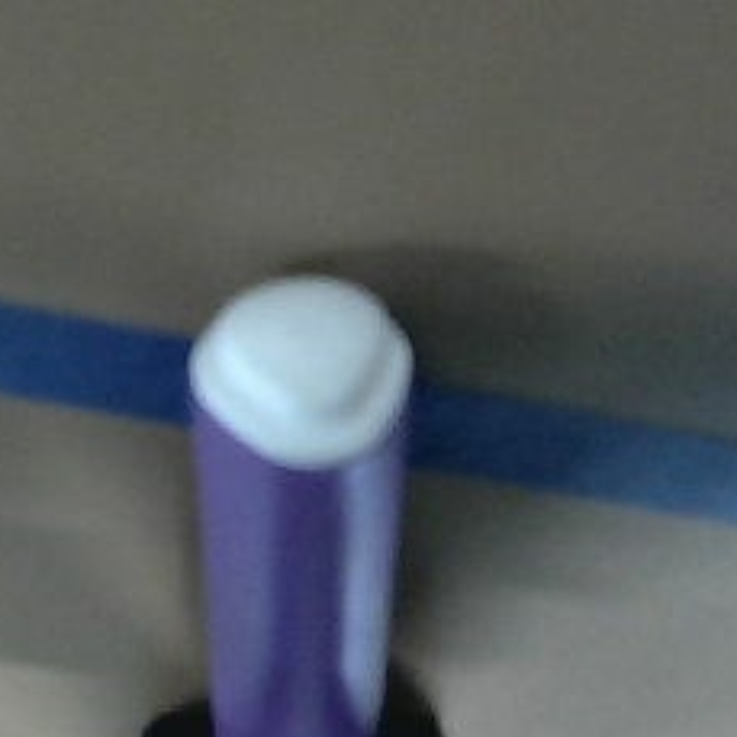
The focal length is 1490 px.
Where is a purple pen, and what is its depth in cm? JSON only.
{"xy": [300, 371], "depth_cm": 10.8}
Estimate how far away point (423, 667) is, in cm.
15.0
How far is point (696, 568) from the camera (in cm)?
13.8
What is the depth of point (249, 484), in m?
0.113
